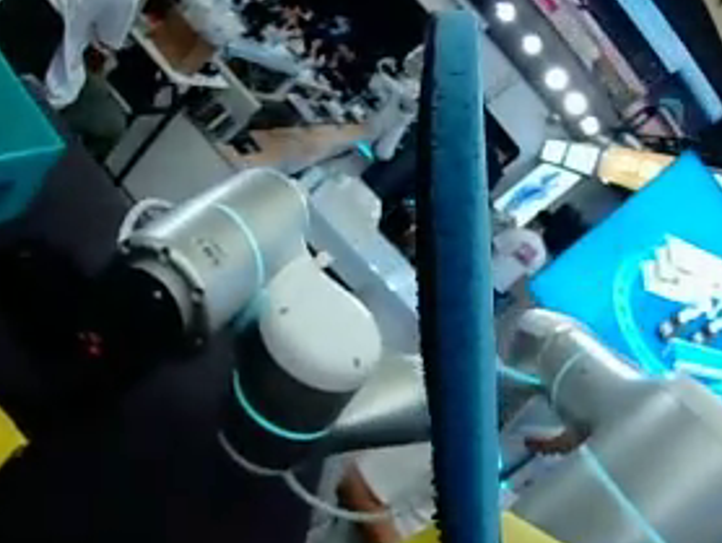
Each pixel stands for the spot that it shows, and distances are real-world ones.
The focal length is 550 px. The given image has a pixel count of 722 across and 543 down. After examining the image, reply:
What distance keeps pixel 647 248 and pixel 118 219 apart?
132.6cm

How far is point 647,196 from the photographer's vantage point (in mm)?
1391

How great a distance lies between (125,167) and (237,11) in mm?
986

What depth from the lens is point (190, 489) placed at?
2.177 ft

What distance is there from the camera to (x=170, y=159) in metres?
2.487

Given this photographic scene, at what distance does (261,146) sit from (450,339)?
10.421 feet

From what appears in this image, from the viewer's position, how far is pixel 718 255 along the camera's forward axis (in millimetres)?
1298

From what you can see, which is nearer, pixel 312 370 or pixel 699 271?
pixel 312 370

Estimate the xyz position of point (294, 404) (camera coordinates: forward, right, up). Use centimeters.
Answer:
(40.8, -5.2, -9.9)

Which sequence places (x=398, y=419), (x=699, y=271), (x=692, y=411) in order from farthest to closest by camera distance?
1. (x=699, y=271)
2. (x=398, y=419)
3. (x=692, y=411)

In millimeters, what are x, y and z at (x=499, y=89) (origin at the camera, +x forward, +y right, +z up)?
(5908, 1510, 2100)

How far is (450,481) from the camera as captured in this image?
2.95 inches

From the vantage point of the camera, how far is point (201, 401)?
81.8 centimetres

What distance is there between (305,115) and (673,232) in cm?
329.7

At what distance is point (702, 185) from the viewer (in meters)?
1.321

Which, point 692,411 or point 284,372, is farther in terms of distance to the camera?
point 284,372

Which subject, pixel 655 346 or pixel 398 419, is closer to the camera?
pixel 398 419

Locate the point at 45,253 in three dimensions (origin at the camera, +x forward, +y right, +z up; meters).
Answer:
(0.731, -0.481, 0.033)

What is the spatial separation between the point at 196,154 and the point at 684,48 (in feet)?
17.599

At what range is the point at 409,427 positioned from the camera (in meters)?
0.517

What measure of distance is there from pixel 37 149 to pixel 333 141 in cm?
369.9

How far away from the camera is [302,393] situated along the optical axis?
40.1cm

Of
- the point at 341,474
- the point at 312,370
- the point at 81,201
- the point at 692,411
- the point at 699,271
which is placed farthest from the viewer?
the point at 699,271
